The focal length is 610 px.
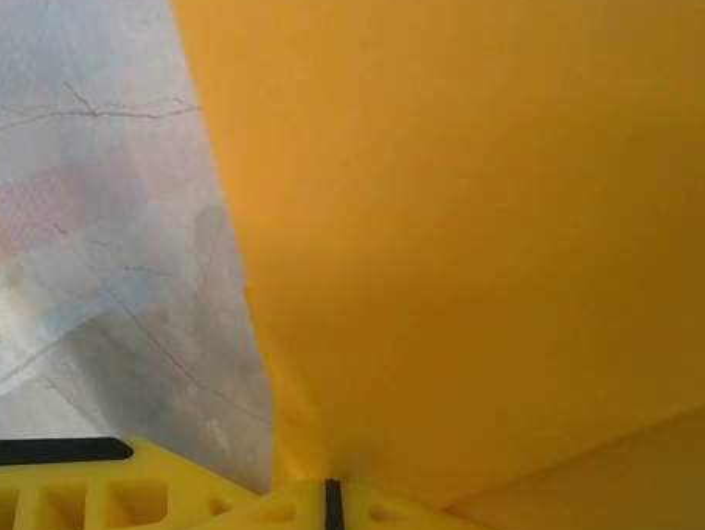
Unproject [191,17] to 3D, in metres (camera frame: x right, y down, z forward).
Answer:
(-0.019, -0.029, 0.070)

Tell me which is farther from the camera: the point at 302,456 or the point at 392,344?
the point at 302,456

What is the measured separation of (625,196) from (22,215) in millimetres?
132

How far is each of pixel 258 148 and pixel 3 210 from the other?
103 mm

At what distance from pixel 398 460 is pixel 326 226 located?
33 millimetres

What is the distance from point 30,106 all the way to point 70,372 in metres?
0.083

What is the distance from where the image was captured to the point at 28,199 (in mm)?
130

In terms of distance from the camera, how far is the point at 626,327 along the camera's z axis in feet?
0.167

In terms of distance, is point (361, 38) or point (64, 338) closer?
point (361, 38)

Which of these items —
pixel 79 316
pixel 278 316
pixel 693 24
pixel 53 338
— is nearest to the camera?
pixel 693 24

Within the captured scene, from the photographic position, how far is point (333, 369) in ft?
0.263

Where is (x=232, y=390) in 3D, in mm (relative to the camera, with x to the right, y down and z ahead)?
(-21, 22, 104)

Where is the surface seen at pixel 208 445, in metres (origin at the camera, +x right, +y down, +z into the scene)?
(-0.029, 0.036, 0.121)

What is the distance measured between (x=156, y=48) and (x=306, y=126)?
2.7 cm

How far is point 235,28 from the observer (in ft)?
0.218

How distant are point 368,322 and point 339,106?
0.082 ft

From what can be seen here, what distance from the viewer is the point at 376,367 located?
74mm

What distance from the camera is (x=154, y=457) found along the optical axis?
0.364ft

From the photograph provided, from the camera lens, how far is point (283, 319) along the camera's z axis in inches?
3.28

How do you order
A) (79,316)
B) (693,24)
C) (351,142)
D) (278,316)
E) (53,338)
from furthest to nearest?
(53,338), (79,316), (278,316), (351,142), (693,24)

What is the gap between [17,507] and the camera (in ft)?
0.318

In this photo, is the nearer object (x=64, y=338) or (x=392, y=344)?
(x=392, y=344)

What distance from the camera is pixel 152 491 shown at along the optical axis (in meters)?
0.106
